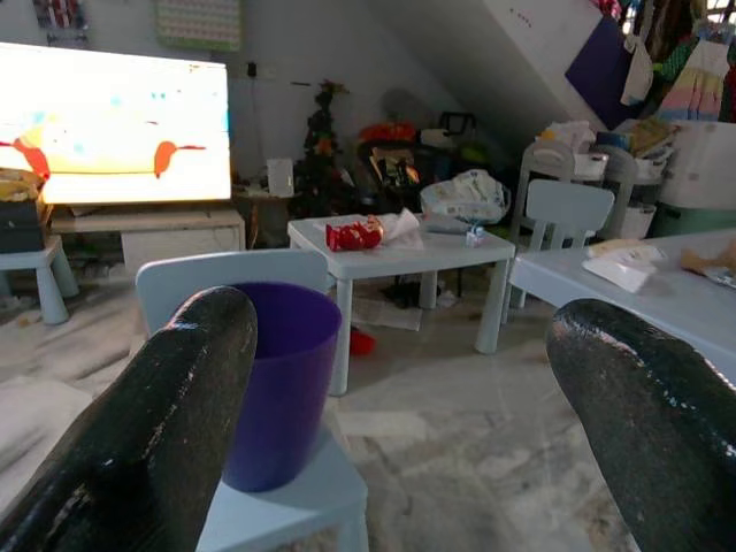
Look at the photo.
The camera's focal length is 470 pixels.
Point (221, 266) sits 89.1 centimeters from the camera.
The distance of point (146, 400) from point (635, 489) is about 7.5 centimeters.
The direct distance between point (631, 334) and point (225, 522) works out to 84.1 centimeters.
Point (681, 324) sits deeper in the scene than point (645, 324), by 41.2 centimeters.
